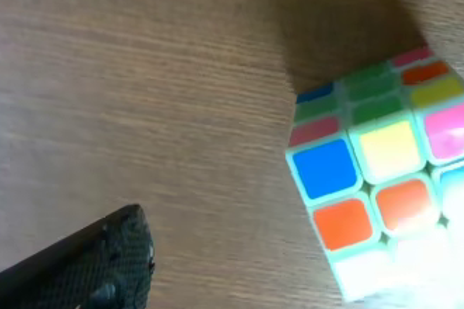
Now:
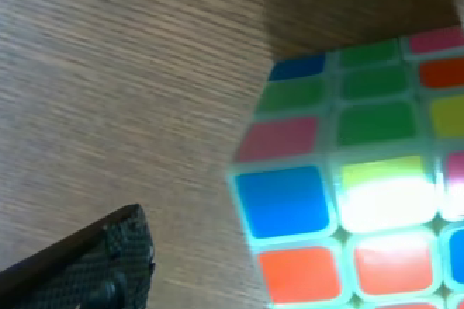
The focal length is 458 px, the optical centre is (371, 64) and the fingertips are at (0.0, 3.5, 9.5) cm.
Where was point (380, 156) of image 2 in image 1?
[382, 125]
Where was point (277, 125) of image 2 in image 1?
[311, 124]
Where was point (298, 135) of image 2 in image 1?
[327, 126]
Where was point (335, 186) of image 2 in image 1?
[357, 151]
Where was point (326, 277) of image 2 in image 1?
[362, 222]
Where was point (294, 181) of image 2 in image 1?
[330, 152]
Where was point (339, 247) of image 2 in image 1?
[366, 197]
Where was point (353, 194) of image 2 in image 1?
[369, 156]
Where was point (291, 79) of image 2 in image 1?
[312, 99]
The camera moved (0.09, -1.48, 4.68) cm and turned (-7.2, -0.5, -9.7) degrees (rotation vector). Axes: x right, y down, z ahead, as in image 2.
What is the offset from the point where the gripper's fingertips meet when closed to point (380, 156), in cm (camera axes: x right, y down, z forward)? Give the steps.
Match in image 1: (382, 125)
Lens distortion: small
With the camera's turn undone = (382, 125) rotated by (7.2, 0.5, 9.7) degrees = (380, 69)
Shift in y = 69 − 156 = -87 px
Pixels from centre = 69 − 64 = 5 px
Depth = (focal length × move down − pixels from centre × move ahead) / shift = (458 × (-1.48) − 5 × 4.68) / (-87) = (-677.84 − 23.4) / (-87) = -701.24 / (-87) = 8.1 cm
Right of the camera = (x − centre x) × depth / focal length = (380 − 371) × 8.1 / 458 = 0.2 cm
Down from the camera = (y − centre y) × depth / focal length = (156 − 64) × 8.1 / 458 = 1.6 cm
Offset = (right, down, depth) − fingertips = (0.2, 1.6, 8.1) − (0.0, 3.5, 9.5) = (0.2, -1.9, -1.4) cm
Between the fingers? no
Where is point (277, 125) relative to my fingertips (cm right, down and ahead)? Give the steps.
Match in image 1: (311, 124)
Lens distortion: small
With the camera's turn undone = (311, 124) rotated by (7.2, 0.5, 9.7) degrees = (311, 56)
Shift in y = 56 − 125 = -69 px
Pixels from centre = 56 − 64 = -8 px
Depth = (focal length × move down − pixels from centre × move ahead) / shift = (458 × (-1.48) − (-8) × 4.68) / (-69) = (-677.84 − (-37.44)) / (-69) = -640.4 / (-69) = 9.3 cm
Right of the camera = (x − centre x) × depth / focal length = (277 − 371) × 9.3 / 458 = -1.9 cm
Down from the camera = (y − centre y) × depth / focal length = (125 − 64) × 9.3 / 458 = 1.2 cm
Offset = (right, down, depth) − fingertips = (-1.9, 1.2, 9.3) − (0.0, 3.5, 9.5) = (-1.9, -2.3, -0.2) cm
Between the fingers? no
